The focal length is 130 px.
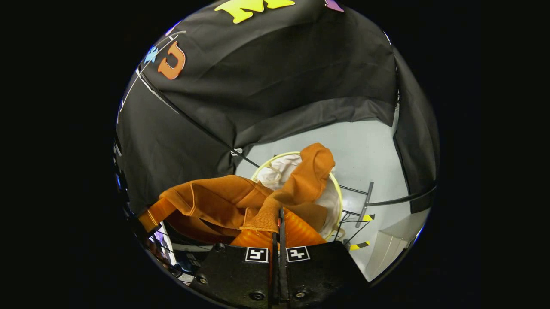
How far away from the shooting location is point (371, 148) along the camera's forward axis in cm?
71.5

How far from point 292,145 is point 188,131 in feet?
2.657

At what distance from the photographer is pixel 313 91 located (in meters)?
0.659

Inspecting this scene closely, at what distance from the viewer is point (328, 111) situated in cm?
80.3

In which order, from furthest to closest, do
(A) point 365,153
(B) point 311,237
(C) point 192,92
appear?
(A) point 365,153 > (C) point 192,92 > (B) point 311,237

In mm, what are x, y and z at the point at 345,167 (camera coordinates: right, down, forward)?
(480, 18, 801)

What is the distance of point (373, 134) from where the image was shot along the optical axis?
2.359 feet

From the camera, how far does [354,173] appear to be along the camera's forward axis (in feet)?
2.489

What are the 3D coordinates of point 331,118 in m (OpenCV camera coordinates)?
(0.418, -0.388, 0.836)

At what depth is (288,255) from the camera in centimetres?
6.2

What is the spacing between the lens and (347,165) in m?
0.794

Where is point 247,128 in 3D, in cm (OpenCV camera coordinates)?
(-22.5, -33.1, 100.9)

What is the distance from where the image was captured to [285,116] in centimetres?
93.1

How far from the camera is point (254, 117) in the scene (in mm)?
913

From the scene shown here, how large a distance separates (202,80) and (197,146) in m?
0.601

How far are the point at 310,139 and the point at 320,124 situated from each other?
6.18 inches

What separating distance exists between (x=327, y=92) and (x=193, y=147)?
108.3 cm

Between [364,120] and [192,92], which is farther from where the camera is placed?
[364,120]

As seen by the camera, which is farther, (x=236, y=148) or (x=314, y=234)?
(x=236, y=148)

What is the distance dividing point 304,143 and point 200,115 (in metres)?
0.793

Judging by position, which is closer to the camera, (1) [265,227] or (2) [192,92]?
(1) [265,227]

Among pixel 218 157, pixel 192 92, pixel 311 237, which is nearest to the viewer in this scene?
pixel 311 237

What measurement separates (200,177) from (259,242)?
131.7cm
